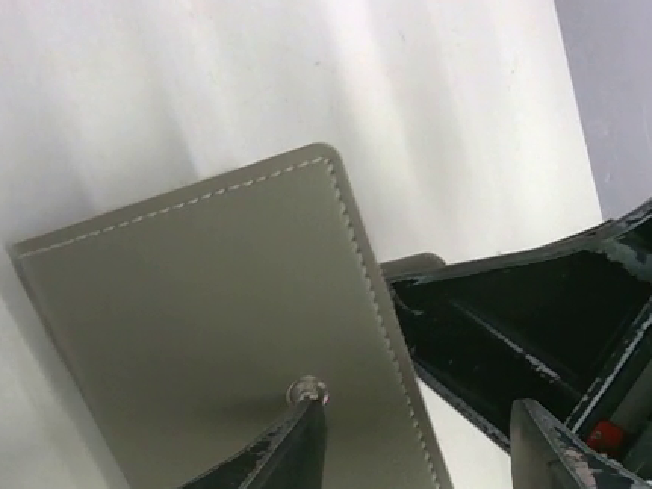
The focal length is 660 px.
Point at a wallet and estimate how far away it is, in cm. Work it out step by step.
Pixel: (212, 295)
Opposite edges: (106, 441), (402, 339)
Size in the image = sqrt((402 - 106)^2 + (441 - 339)^2) = 313 px
Actual size ≈ 7.1 cm
Depth = focal length * actual size / size in the image = 660 * 7.1 / 313 = 15.0 cm
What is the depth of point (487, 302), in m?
0.19
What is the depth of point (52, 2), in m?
0.16
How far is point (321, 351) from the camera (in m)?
0.14
